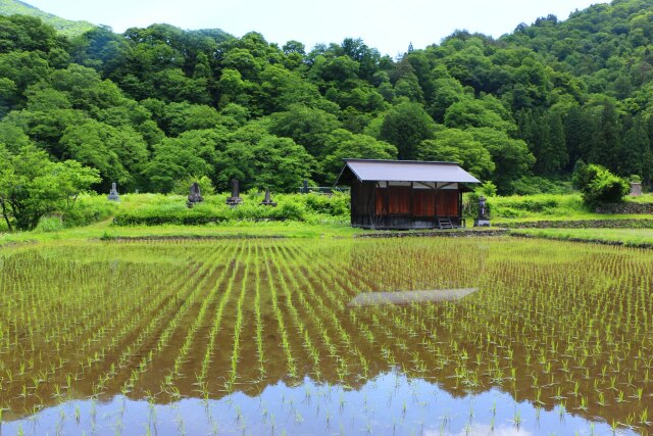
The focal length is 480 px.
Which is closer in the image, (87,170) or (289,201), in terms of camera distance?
(87,170)

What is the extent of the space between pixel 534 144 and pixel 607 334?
44003 mm

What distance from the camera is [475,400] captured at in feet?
12.9

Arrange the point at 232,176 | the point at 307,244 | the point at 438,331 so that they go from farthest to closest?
1. the point at 232,176
2. the point at 307,244
3. the point at 438,331

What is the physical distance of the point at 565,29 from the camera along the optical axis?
246 ft

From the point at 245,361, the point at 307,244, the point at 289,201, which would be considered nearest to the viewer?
the point at 245,361

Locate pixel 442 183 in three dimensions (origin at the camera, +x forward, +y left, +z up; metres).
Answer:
(21.64, -5.25, 1.57)

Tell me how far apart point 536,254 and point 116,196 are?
19793mm

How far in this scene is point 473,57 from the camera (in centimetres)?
6050

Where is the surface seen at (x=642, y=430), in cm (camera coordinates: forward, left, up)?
(338, -223, -150)

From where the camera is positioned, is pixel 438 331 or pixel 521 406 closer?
pixel 521 406

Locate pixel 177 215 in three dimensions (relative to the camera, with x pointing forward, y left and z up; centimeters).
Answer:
(2131, 668, 9)

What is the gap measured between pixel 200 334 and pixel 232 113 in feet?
139

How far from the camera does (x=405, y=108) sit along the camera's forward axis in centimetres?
4331

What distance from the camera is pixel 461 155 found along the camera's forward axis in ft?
125

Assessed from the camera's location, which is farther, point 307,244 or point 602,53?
point 602,53

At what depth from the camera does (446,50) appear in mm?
65750

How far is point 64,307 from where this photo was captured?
23.0ft

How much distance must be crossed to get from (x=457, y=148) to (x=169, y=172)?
2213 cm

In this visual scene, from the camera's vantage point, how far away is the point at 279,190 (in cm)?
3462

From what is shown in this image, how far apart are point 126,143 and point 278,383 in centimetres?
3587

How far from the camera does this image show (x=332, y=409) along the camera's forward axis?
12.3ft

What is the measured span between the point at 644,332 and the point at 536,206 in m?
24.1
